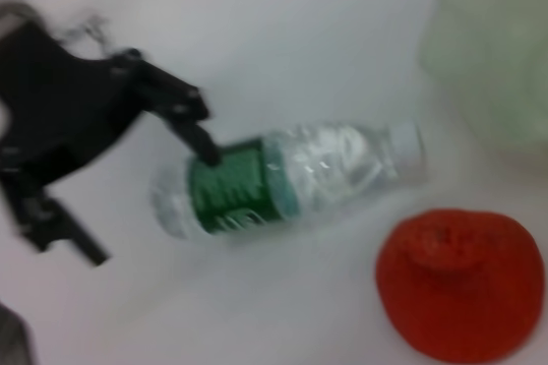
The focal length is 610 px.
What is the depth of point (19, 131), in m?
0.31
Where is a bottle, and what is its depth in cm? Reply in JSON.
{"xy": [301, 171], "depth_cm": 38.8}
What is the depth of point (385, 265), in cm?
36.1
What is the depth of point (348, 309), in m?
0.37
